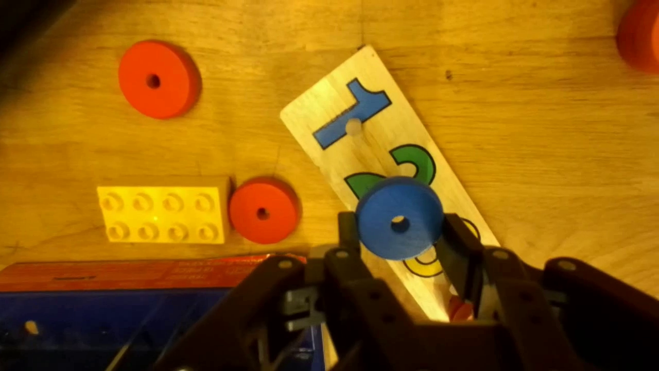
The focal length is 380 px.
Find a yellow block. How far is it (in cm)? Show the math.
Location: (161, 214)
Opposite edges: (101, 209), (227, 209)
Size in the image = 227 − 101 = 126 px
Physical size ≈ 6.3 cm
Distance = focal length × physical size / size in the image = 380 × 6.3 / 126 = 19.0 cm
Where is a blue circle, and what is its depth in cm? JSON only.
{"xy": [378, 222], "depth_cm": 15.6}
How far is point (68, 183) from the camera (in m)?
0.21
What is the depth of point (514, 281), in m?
0.11
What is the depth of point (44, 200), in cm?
21.7
